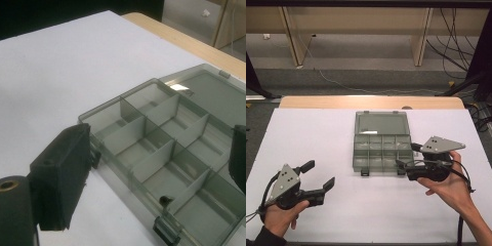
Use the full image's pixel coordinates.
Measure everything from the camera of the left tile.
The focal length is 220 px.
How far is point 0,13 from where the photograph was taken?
0.753 m

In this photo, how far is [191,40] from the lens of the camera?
1.734ft

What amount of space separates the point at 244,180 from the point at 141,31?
49.2 centimetres

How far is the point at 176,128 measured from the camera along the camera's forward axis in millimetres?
305

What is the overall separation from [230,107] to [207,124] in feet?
0.281

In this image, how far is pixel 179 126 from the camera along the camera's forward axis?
0.308m

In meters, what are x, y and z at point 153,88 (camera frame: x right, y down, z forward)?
(0.045, -0.050, 0.324)

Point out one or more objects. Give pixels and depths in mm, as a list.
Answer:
- organizer box (179, 154): 246 mm

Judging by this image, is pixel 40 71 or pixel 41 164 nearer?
pixel 41 164

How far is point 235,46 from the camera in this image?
172.9 centimetres

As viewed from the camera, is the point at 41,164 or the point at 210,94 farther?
the point at 210,94

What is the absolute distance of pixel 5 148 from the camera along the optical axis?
28.9cm

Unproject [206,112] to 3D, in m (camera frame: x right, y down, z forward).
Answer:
(0.104, -0.013, 0.269)

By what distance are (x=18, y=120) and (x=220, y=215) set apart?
283 mm

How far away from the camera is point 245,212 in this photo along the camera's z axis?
18.4cm

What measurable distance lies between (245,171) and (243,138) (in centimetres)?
1.3

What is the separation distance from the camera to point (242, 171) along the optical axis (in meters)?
0.085

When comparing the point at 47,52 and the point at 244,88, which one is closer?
the point at 244,88
